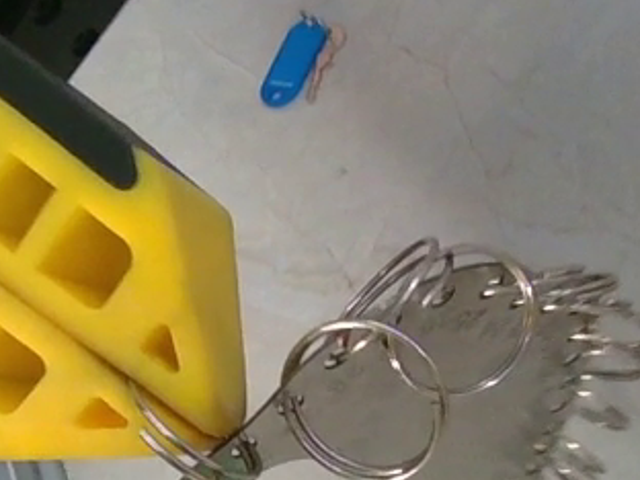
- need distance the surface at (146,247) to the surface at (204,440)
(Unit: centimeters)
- 2.7 cm
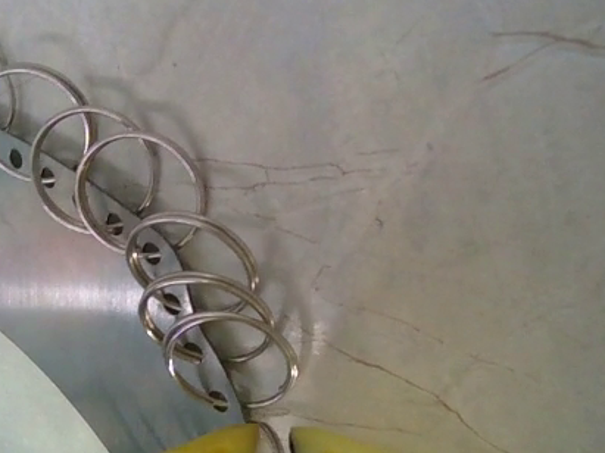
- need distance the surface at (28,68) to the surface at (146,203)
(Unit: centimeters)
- 3.8 cm
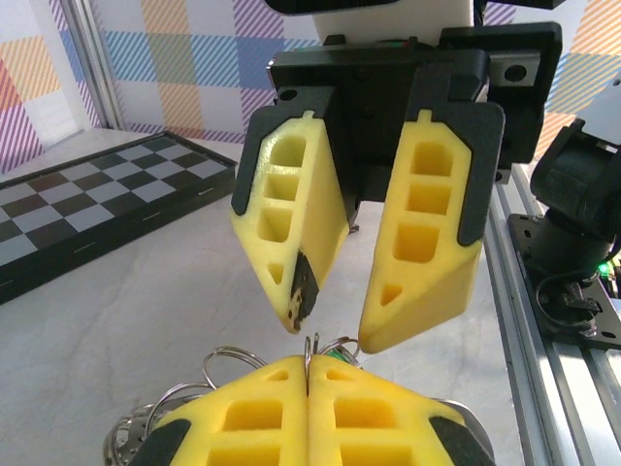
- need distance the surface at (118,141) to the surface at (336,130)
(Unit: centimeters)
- 68.2 cm
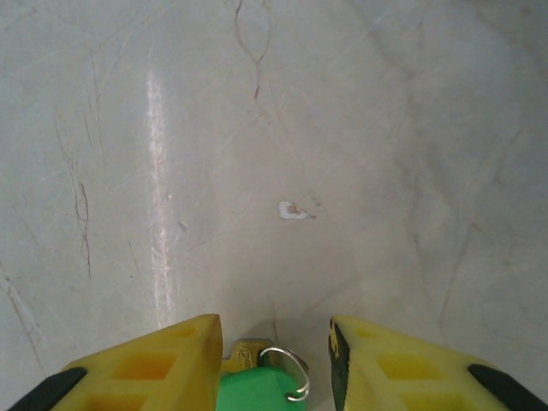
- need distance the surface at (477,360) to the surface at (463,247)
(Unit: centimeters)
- 4.0 cm
